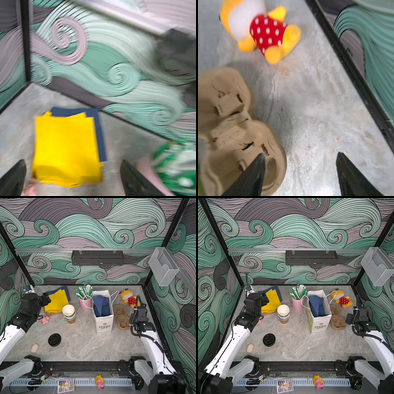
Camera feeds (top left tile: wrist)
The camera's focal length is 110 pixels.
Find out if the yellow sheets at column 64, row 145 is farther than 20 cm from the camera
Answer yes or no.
Yes.
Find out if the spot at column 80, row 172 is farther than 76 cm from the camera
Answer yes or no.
No.
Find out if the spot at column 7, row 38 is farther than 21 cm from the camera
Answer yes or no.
Yes.
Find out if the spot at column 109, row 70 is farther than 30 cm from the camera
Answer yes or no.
Yes.
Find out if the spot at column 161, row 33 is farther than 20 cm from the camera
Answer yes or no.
Yes.
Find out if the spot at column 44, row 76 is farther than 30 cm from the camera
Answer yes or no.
Yes.
